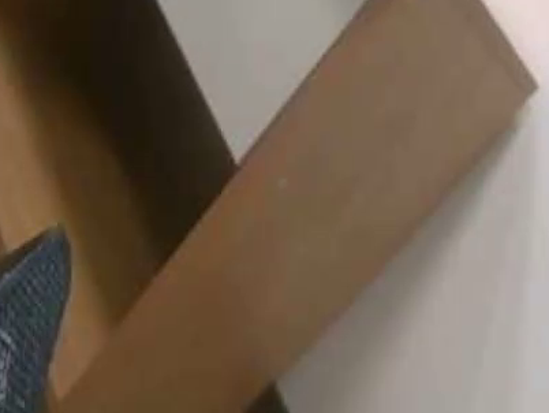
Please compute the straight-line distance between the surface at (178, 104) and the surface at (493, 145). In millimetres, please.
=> 385 millimetres
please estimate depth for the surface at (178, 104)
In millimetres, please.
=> 843 millimetres or so.
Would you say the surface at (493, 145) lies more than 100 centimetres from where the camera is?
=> nope
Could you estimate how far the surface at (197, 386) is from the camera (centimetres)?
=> The surface at (197, 386) sits about 65.6 centimetres away.
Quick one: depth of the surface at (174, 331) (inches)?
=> Approximately 21.2 inches.
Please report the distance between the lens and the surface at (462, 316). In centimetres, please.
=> About 70.4 centimetres from the camera.
